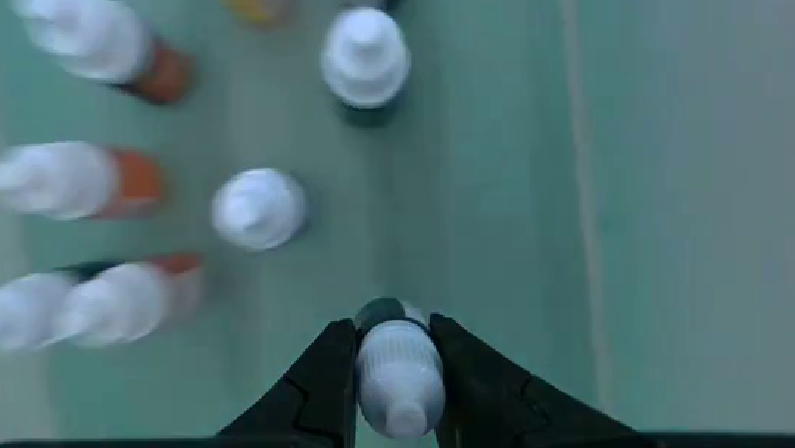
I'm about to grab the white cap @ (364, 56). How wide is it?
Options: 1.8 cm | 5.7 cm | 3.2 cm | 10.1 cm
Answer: 1.8 cm
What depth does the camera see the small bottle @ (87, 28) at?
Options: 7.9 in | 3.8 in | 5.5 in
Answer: 3.8 in
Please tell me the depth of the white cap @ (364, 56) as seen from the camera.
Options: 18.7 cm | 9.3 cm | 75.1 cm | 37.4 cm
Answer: 9.3 cm
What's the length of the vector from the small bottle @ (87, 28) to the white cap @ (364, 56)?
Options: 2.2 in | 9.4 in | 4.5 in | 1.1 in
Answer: 2.2 in
